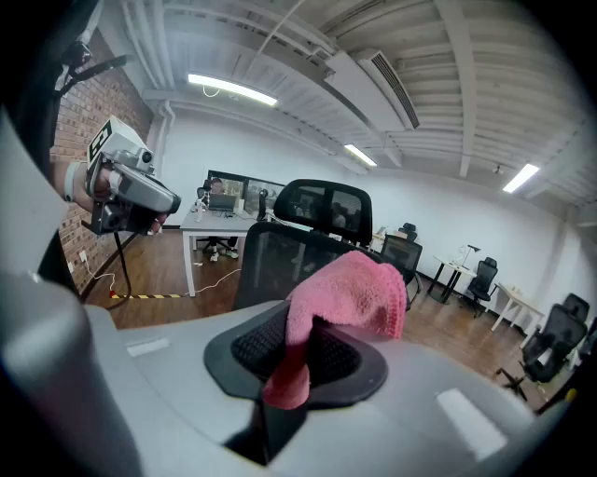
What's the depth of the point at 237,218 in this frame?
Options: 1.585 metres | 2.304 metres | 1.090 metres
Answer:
1.585 metres
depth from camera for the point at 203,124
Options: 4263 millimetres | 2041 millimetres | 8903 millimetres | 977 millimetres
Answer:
2041 millimetres
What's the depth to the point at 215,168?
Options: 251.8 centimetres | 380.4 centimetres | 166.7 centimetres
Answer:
251.8 centimetres
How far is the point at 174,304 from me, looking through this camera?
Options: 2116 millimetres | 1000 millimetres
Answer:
1000 millimetres
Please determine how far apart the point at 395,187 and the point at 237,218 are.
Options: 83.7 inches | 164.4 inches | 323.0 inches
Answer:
164.4 inches
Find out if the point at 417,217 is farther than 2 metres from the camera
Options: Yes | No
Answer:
Yes
